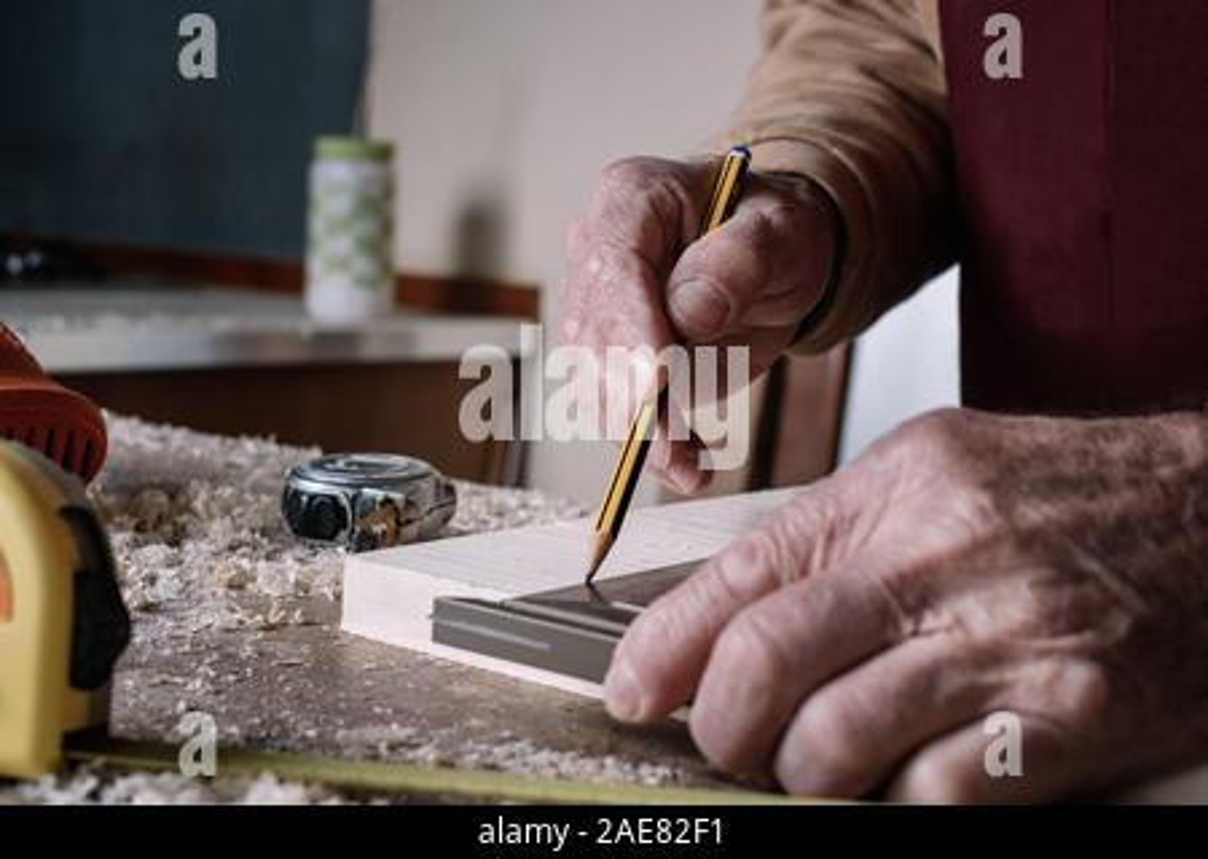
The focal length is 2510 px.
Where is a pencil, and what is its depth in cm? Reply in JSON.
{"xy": [656, 398], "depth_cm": 90.1}
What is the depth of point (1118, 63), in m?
1.09
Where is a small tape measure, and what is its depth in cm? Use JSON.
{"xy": [366, 500], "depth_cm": 101.6}
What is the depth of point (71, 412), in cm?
100.2
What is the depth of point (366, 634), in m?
0.90
